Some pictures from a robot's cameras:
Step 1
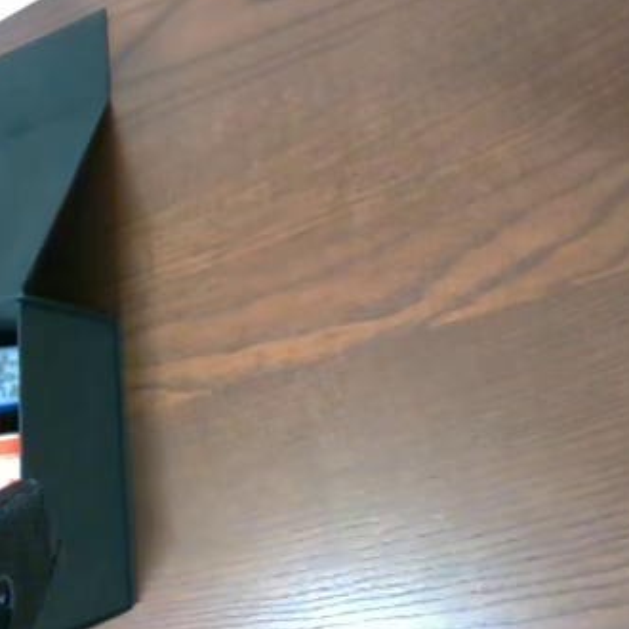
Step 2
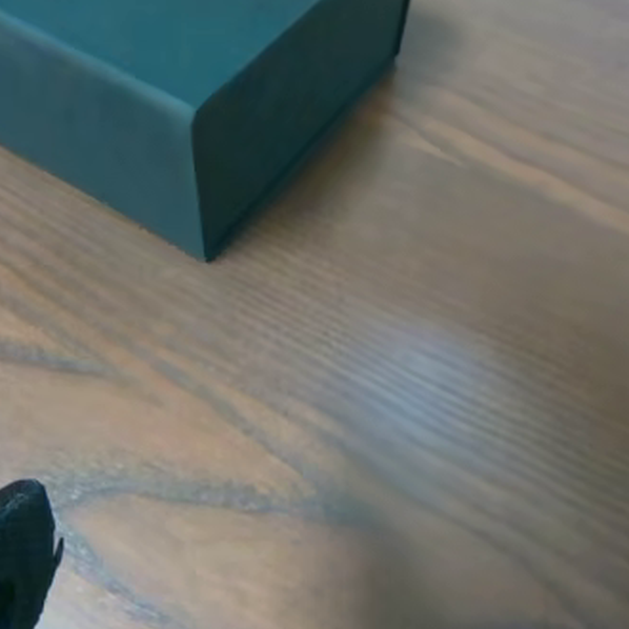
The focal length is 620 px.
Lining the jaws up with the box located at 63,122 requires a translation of 10.9 centimeters left and 3.5 centimeters up.
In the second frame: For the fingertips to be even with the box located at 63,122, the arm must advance 17.2 centimeters.
